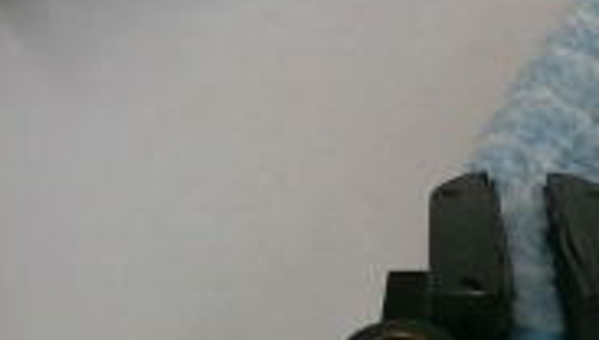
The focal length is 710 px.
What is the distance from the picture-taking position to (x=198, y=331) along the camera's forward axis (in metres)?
0.18

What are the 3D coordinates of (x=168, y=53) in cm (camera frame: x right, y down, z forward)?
(-4.0, -3.7, 24.0)

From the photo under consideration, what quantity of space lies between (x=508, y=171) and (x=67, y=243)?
0.14 meters

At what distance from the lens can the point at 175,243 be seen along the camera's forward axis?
0.640 ft

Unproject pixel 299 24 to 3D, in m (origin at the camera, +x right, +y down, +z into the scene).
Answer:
(0.001, -0.045, 0.224)

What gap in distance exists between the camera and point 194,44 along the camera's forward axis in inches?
9.36

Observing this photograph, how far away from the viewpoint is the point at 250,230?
187mm

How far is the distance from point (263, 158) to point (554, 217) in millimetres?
118

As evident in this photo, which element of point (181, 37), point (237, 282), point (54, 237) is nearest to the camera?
point (237, 282)

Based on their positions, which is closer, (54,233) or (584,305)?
(584,305)

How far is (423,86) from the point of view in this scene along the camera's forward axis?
0.19 metres

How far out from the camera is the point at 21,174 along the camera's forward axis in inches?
9.25

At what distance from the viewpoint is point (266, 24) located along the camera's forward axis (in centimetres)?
23.0

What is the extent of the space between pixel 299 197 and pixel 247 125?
0.03 metres

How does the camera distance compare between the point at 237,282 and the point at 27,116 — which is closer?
the point at 237,282

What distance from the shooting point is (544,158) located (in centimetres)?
11.7

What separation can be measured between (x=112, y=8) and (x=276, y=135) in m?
0.10

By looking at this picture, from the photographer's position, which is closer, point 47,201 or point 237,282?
point 237,282

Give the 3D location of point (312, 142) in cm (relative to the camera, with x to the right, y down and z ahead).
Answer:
(0.4, -0.7, 19.5)

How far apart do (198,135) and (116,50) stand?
0.186 ft

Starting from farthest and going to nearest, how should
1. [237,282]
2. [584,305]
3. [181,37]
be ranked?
[181,37] → [237,282] → [584,305]

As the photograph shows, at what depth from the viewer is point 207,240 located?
19.1 centimetres

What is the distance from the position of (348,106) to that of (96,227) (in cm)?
7.7
